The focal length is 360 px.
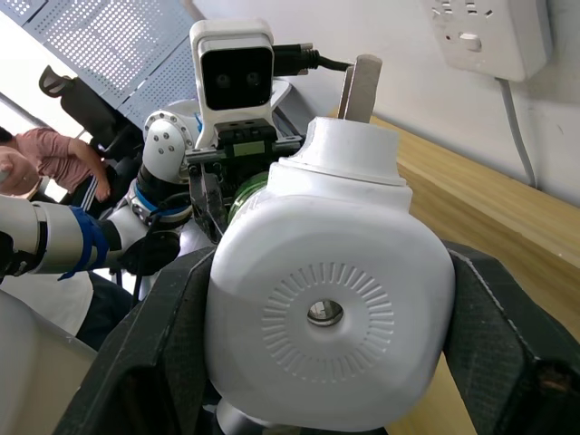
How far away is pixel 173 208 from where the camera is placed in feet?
1.239

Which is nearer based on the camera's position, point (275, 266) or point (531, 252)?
point (275, 266)

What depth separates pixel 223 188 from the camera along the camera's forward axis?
0.675 feet

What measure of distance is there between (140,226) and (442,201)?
0.369 meters

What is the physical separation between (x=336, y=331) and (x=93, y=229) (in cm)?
34.7

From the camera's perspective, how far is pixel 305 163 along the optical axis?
3.35 inches

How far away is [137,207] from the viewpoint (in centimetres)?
37.2

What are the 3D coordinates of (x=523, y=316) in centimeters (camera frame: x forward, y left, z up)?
(6.2, -4.1, -1.8)

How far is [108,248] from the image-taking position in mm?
368

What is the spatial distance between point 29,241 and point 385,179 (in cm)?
33.9

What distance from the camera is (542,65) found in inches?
9.74

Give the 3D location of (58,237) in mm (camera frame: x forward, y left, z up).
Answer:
(325, 214, -19)

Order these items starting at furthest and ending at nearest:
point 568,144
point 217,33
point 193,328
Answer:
point 568,144, point 217,33, point 193,328

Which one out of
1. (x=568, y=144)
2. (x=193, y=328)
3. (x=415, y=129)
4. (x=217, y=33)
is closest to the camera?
(x=193, y=328)

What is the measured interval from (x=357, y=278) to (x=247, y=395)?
38 mm

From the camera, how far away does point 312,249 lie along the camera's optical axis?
0.076 metres

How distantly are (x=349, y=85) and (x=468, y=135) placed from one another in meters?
0.416

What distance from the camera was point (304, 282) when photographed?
0.079 metres

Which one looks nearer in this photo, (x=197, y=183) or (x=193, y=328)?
(x=193, y=328)

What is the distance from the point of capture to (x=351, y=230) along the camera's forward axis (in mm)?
75

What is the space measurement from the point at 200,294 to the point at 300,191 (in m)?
0.033

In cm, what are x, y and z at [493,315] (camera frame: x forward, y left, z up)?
(6.6, -3.8, -1.8)

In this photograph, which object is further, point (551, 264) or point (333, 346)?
point (551, 264)
